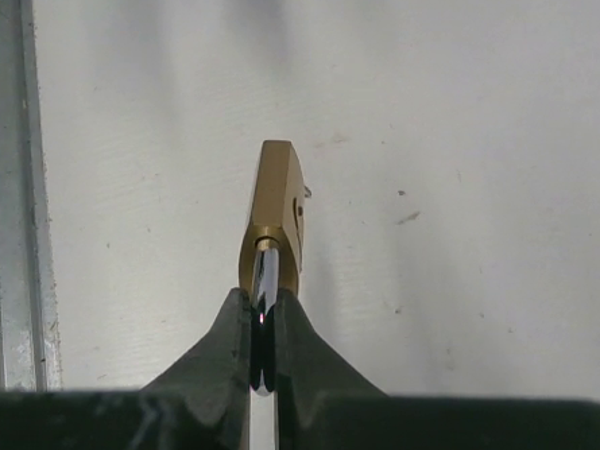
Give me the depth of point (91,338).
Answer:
32.3 cm
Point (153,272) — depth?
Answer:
33.1 cm
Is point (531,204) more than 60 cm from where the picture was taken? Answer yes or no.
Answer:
No
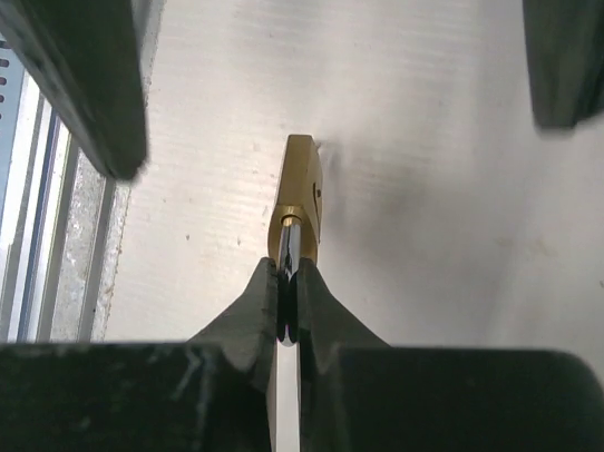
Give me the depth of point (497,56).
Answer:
18.3 cm
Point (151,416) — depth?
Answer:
3.1 cm
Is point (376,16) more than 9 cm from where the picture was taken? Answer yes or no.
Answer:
Yes
